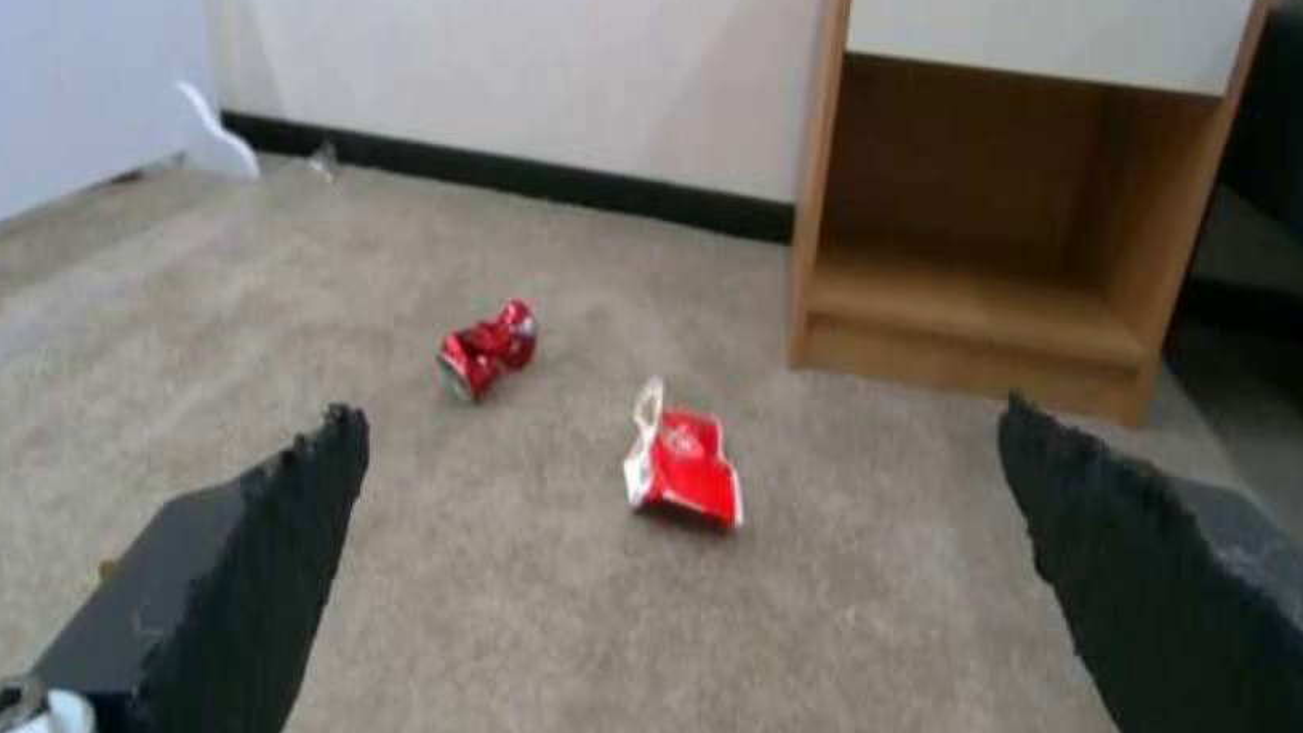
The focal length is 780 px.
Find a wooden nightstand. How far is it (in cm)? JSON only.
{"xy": [1041, 184], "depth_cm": 108.9}
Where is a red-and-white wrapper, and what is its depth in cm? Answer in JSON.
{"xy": [681, 466], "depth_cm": 69.6}
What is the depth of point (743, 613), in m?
0.626
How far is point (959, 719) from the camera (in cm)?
56.0
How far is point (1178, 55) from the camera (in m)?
0.747
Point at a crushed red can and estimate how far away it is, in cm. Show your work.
Location: (485, 346)
Endpoints: (450, 377), (535, 320)
Apparent size = sqrt((535 - 450)**2 + (377 - 320)**2) = 102 px
True size ~ 11.6 cm
Depth = focal length * true size / apparent size = 780 * 11.6 / 102 = 88.7 cm
